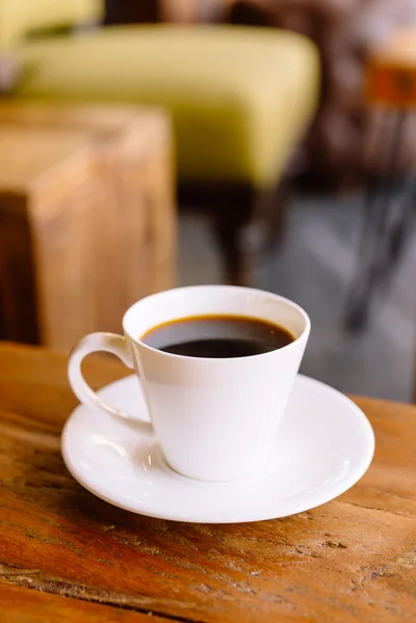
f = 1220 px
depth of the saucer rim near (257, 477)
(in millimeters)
Looking through the camera, the saucer rim near (257, 477) is about 580 millimeters away.
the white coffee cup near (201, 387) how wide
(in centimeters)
The breadth of the white coffee cup near (201, 387) is about 9.0 centimeters.
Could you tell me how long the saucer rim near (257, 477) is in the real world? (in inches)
The longest side of the saucer rim near (257, 477) is approximately 5.5 inches.
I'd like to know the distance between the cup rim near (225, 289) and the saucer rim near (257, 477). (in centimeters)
Between the cup rim near (225, 289) and the saucer rim near (257, 477), the distance is 10.0 centimeters.
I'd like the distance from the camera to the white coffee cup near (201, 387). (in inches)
Measured from the camera, the white coffee cup near (201, 387) is 21.8 inches away.
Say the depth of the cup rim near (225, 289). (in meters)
The cup rim near (225, 289) lies at roughly 0.622 meters from the camera.
